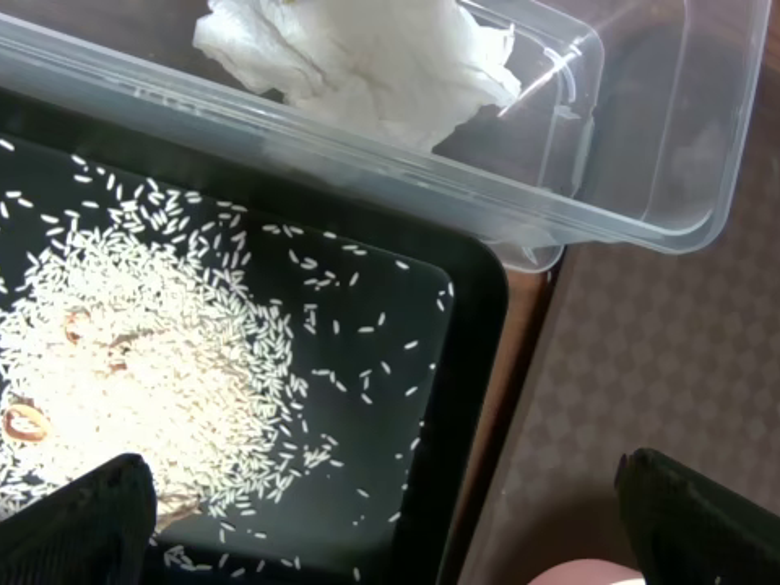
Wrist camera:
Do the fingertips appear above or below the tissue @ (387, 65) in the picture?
below
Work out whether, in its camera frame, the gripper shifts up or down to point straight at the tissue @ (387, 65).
up
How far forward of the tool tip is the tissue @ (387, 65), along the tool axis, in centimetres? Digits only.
18.5
